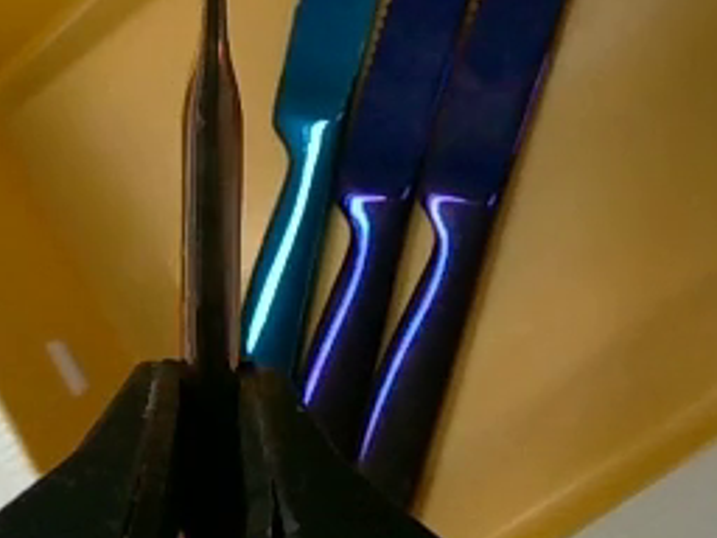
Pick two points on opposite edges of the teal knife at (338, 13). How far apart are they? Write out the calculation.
True size ≈ 2.0 cm
Edges: (297, 4), (374, 21)
Apparent size = √((374 - 297)² + (21 - 4)²) = 79 px
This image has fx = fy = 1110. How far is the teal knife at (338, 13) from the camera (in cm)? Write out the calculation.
Depth = focal length × true size / apparent size = 1110 × 2.0 / 79 = 28.1 cm
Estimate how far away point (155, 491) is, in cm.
10.3
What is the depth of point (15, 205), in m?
0.295
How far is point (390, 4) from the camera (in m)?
0.263
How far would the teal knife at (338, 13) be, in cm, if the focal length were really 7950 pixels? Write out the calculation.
Depth = focal length × true size / apparent size = 7950 × 2.0 / 79 = 201.3 cm
